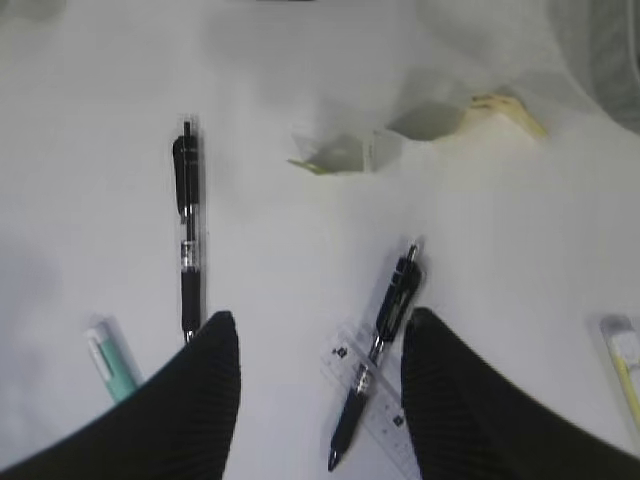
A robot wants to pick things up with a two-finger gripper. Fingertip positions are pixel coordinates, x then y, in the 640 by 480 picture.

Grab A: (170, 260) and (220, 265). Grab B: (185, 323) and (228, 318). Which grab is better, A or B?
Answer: A

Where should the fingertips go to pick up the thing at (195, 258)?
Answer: [[169, 227], [216, 226]]

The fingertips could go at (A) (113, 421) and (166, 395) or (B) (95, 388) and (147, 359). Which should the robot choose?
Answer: B

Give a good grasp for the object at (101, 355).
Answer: [[92, 370], [133, 347]]

